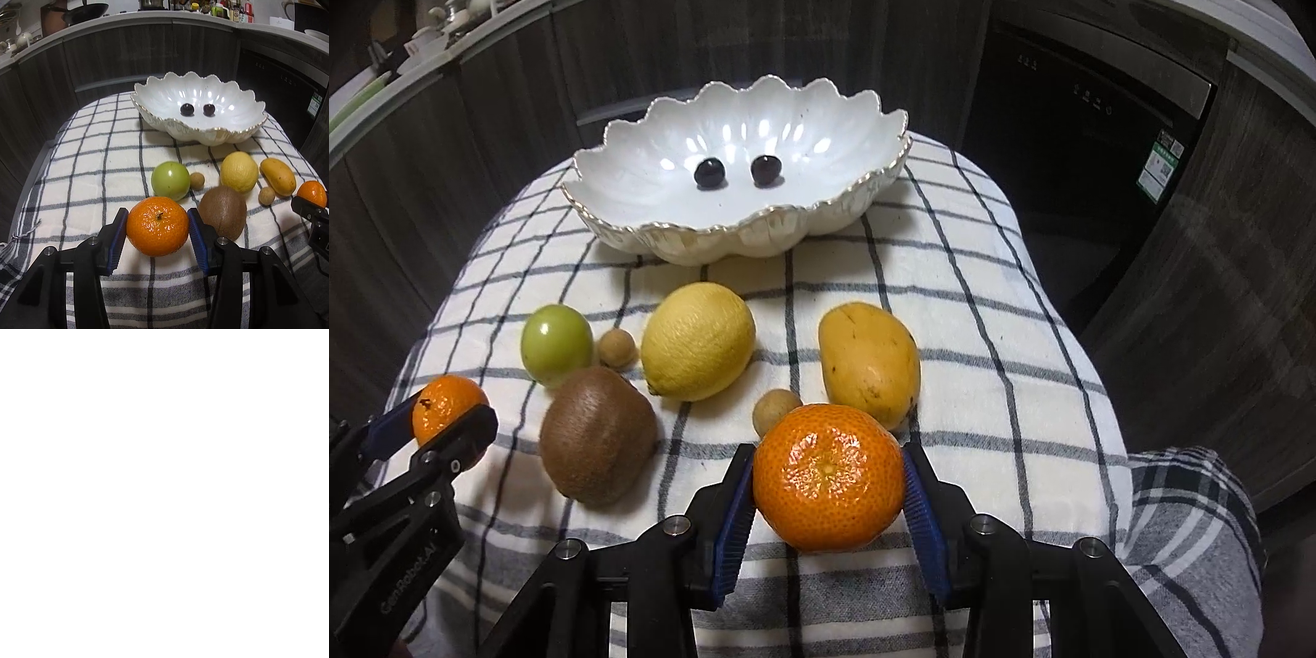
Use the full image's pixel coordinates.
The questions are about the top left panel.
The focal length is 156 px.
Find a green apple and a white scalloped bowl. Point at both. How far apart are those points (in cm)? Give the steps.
Green apple: at (170, 180), depth: about 17.3 cm
White scalloped bowl: at (200, 133), depth: about 21.1 cm
Difference across the image: about 7.9 cm
Depth difference = 21.1 - 17.3 = 3.8 cm
Straight-line distance = sqrt(difference across the image^2 + depth difference^2) = sqrt(7.9^2 + 3.8^2) = 8.8 cm
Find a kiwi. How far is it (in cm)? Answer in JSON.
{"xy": [222, 212], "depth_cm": 13.7}
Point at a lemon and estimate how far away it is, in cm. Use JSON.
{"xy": [239, 171], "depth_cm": 17.2}
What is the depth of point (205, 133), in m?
0.206
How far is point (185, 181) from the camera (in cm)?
18.0
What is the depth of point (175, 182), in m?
0.173
